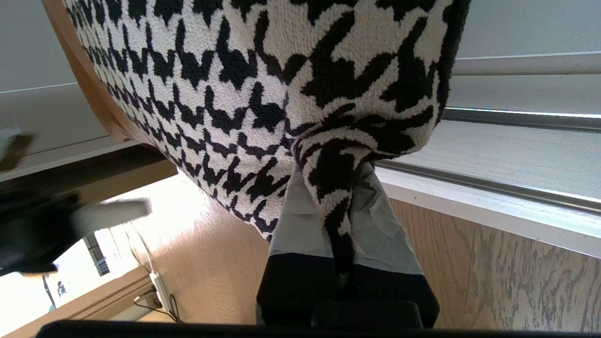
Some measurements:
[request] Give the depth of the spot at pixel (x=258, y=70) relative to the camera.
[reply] Approximately 10.0 cm.
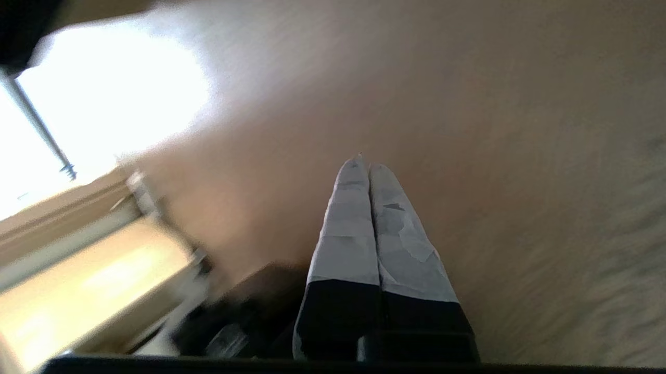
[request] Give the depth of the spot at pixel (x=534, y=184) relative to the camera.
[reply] Approximately 24.6 cm.
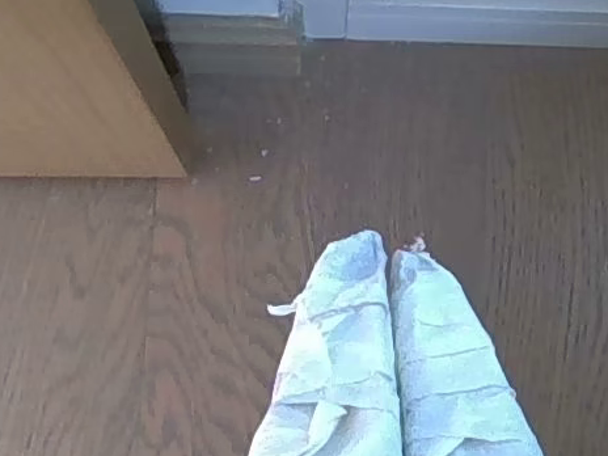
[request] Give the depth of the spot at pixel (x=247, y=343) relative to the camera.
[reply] Approximately 65.4 cm.
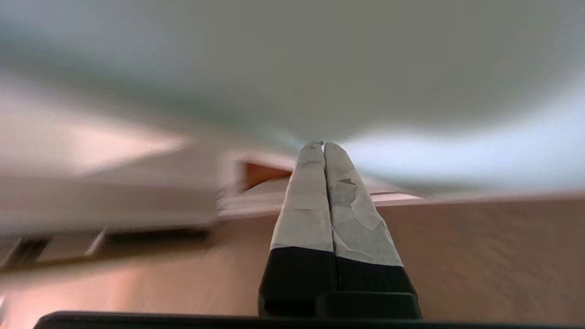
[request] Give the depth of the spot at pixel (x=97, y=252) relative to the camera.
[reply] Approximately 75.6 cm.
